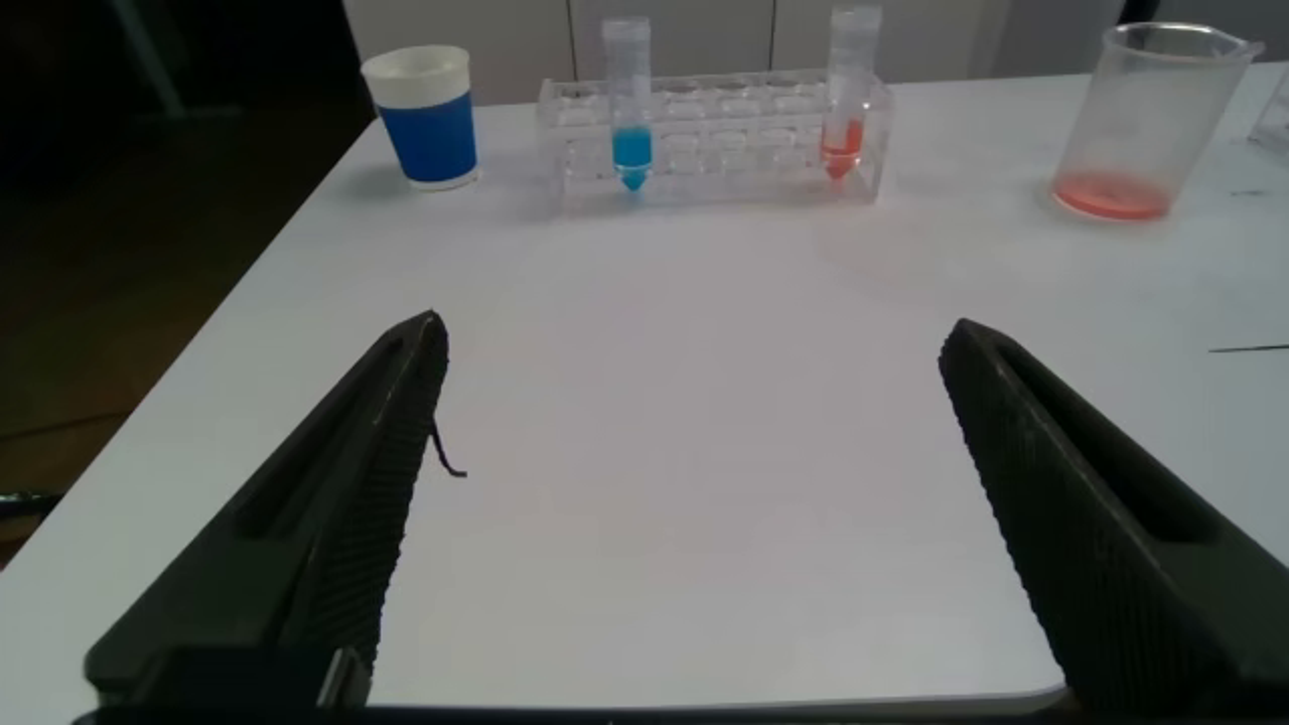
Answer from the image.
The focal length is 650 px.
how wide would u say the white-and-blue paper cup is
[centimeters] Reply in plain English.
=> Looks like 6.5 cm.
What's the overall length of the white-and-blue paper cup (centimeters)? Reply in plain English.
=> close to 10.7 cm
